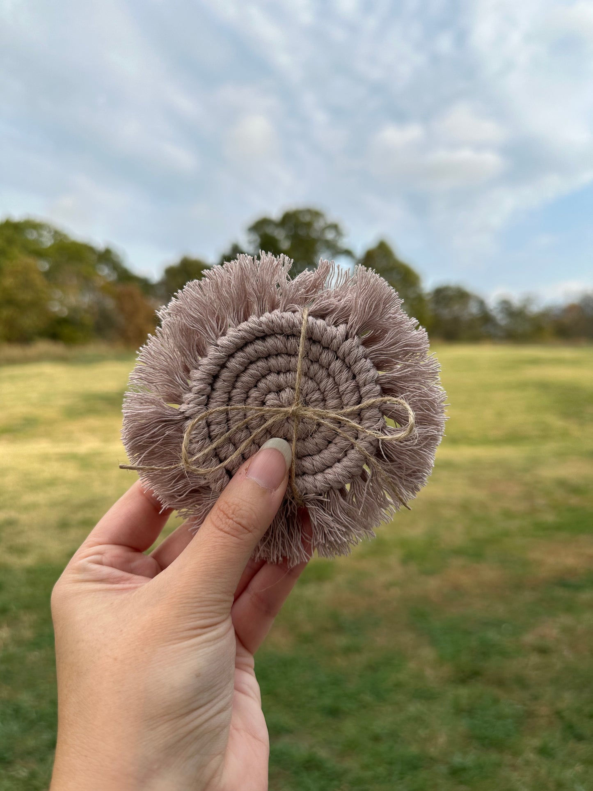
Work out how far the mauve macrame coaster at 265,398 is from the camera's viewpoint. (Unit: cm) 20.9 centimetres
Depth to the jute twine bow, please. (Unit: cm) 20.4 centimetres
Distance of pixel 91,661 from the lens, in cm? 20.1 centimetres
I'm checking: pixel 136,643 further than 35 centimetres from the camera? Answer yes or no. no
Estimate how far from the lens pixel 369,332 is. (Unit: cm) 21.3 centimetres
For this image, determine the depth of pixel 296,411. (Unit: cm) 20.3 centimetres
